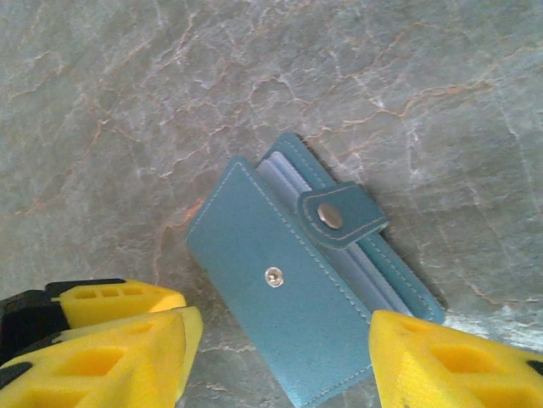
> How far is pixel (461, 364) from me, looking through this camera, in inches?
Approx. 2.8 in.
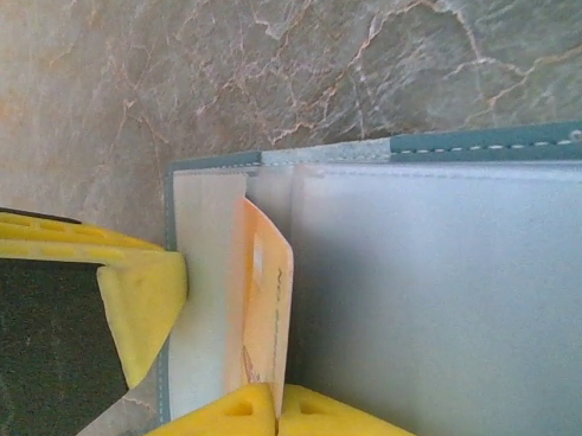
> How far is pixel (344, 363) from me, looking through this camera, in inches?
Approx. 3.8 in.
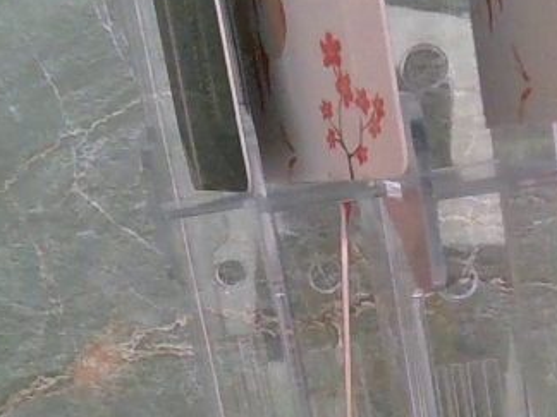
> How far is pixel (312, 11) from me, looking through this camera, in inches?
Approx. 4.0 in.
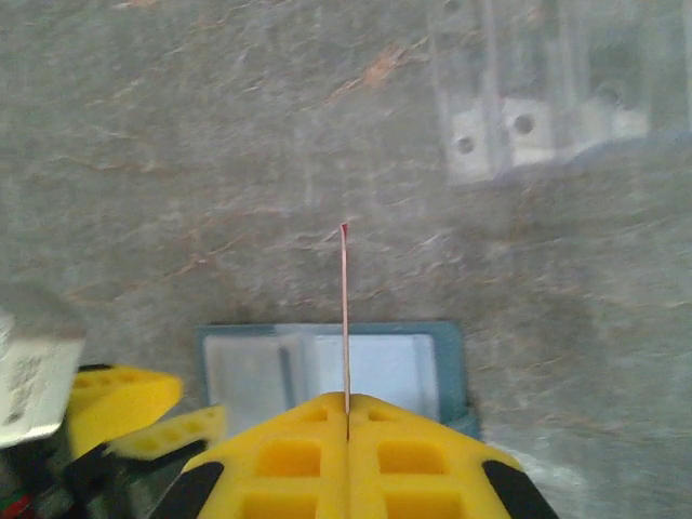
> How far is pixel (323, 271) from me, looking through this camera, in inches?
Approx. 8.8 in.
